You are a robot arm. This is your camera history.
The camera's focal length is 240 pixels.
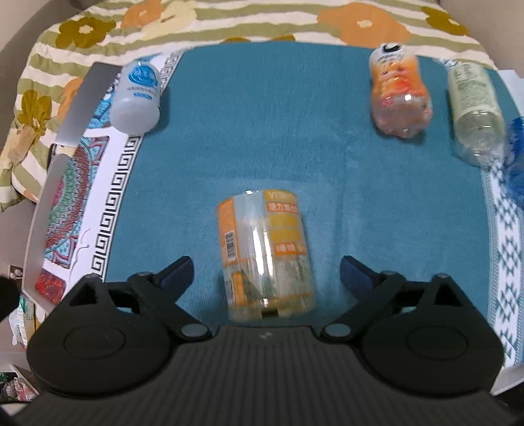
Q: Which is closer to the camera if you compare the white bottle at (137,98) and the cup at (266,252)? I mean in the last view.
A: The cup
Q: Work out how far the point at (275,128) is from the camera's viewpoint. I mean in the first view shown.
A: 237 mm
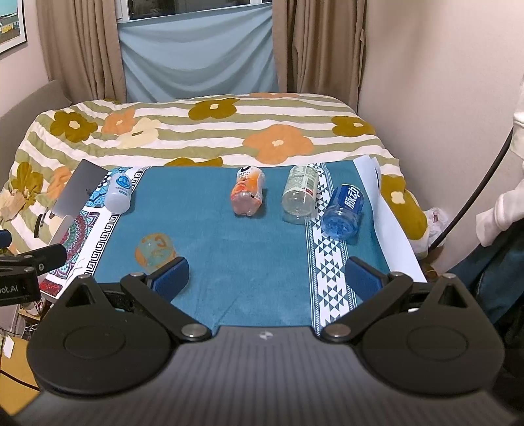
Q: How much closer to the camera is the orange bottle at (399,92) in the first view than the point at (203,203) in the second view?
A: 327 mm
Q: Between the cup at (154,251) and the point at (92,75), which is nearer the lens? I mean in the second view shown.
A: The cup at (154,251)
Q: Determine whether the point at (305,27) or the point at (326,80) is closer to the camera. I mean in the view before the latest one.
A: The point at (326,80)
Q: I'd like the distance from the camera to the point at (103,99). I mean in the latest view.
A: 1401 mm
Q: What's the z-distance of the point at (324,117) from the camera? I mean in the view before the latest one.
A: 234 mm
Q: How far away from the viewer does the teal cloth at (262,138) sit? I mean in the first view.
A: 236 mm
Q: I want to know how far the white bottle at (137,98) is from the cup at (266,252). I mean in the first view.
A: 208 mm
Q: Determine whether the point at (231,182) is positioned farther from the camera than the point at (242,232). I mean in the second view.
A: Yes
